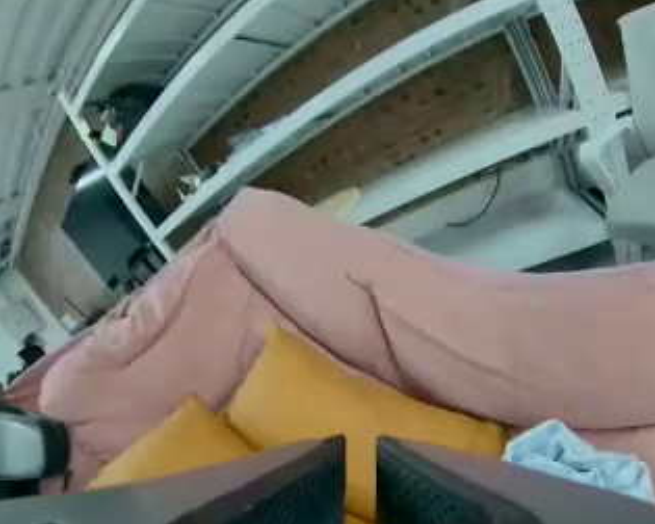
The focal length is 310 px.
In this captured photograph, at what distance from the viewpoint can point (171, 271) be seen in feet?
1.654

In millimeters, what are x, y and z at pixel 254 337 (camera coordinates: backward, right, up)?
(-497, -118, -121)

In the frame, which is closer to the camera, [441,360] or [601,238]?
[441,360]

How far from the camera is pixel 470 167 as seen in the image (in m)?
1.009

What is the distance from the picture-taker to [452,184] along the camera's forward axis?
166.3 cm

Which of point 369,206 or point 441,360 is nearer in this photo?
point 441,360

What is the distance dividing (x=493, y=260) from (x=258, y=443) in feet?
3.862

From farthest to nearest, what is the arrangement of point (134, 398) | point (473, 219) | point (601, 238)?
point (473, 219)
point (601, 238)
point (134, 398)

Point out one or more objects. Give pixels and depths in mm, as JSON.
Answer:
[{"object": "distant shelves", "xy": [531, 15], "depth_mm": 1116}]

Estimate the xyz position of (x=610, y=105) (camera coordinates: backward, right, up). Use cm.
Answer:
(-74.2, 89.1, 53.8)

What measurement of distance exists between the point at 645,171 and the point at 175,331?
1.274m

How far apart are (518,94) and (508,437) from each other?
5.458 ft

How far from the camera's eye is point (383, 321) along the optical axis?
1.506 ft

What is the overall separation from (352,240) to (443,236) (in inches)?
52.87

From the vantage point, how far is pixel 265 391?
0.377 meters

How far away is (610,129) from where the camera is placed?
731mm

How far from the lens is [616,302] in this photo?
0.779 feet

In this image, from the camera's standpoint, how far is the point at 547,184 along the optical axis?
145.2cm
